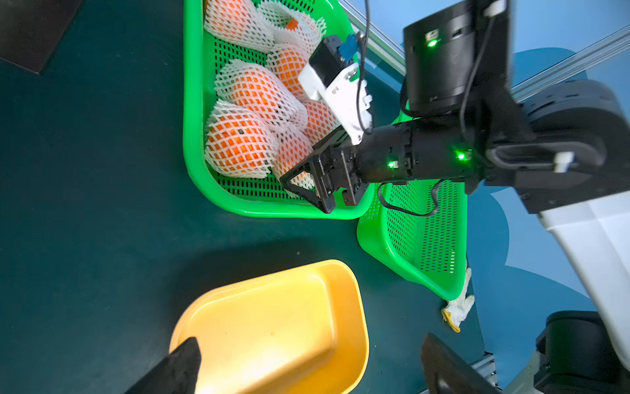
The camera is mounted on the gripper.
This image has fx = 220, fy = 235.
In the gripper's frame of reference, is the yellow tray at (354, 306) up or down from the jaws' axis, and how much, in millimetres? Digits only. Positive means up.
-185
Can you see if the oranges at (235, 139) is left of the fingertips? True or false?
True
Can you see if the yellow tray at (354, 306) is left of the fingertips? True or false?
False
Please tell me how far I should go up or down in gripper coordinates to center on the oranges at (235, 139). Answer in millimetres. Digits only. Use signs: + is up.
42
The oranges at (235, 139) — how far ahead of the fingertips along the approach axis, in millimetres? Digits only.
193
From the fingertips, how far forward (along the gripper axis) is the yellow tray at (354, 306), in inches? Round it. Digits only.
7
